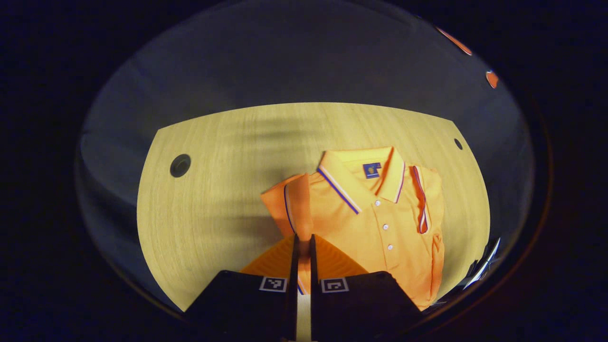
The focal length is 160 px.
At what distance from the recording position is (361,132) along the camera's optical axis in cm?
29.7

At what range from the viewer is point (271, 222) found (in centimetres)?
20.9

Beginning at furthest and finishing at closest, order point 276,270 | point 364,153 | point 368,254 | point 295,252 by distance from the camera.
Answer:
point 364,153
point 368,254
point 295,252
point 276,270

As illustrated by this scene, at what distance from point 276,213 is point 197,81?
319 mm

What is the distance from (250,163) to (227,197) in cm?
7.5

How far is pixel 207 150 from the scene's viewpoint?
251mm

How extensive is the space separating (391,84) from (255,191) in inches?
15.75

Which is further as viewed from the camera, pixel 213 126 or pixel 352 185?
pixel 213 126

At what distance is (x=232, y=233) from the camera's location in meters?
0.195

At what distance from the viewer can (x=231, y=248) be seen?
18.5 centimetres

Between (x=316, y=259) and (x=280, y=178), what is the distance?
16.4 centimetres

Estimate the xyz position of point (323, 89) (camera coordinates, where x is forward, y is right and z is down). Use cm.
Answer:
(28.2, 4.3, -20.9)

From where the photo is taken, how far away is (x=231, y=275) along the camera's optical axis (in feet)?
0.200

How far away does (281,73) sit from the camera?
0.739ft

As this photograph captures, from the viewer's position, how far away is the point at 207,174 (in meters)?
0.231

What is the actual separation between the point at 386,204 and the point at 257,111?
334 millimetres

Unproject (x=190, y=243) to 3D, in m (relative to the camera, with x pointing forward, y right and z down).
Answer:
(0.176, -0.189, 0.133)

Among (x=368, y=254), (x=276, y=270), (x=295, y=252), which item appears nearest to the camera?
(x=276, y=270)

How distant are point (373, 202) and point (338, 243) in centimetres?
9.3

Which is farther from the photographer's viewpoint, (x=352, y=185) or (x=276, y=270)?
(x=352, y=185)

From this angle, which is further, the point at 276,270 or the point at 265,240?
the point at 265,240

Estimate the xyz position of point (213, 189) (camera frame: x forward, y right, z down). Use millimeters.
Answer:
(222, -150, 29)

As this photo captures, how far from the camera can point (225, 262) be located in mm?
173
